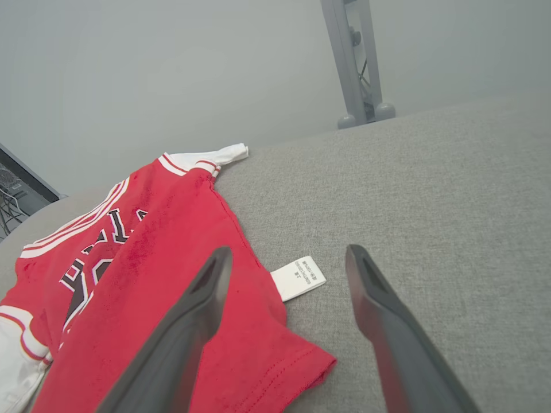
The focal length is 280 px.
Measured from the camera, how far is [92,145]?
78.8 cm

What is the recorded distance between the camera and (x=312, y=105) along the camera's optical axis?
1.939 ft

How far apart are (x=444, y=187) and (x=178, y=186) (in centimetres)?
24.6

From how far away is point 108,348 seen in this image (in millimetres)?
184

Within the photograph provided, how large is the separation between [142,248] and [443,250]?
0.763ft

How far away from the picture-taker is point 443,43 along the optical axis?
1.550 feet

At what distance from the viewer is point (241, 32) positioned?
1.726ft

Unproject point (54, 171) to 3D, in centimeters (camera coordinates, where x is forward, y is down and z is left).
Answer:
(90.0, -10.7, 68.8)

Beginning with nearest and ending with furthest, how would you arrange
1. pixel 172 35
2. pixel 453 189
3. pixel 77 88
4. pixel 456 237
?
pixel 456 237, pixel 453 189, pixel 172 35, pixel 77 88

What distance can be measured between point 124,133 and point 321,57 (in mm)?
519

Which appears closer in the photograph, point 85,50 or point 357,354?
point 357,354

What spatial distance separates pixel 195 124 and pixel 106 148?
295 millimetres

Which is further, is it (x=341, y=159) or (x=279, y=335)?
(x=341, y=159)

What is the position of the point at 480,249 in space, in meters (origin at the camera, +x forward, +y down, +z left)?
(0.151, 0.024, -0.114)

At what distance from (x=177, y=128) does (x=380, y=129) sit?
536mm

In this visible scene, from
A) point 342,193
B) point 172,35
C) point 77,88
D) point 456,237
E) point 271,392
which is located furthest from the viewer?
point 77,88

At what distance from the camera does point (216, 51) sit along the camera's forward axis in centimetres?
55.7

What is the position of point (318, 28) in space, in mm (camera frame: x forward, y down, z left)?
(498, -301, -73)

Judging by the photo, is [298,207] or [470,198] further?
[298,207]

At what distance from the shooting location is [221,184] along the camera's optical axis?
12.76 inches

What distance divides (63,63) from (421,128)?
0.738 meters

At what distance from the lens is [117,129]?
0.734m

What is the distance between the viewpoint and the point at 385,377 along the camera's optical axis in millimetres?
67
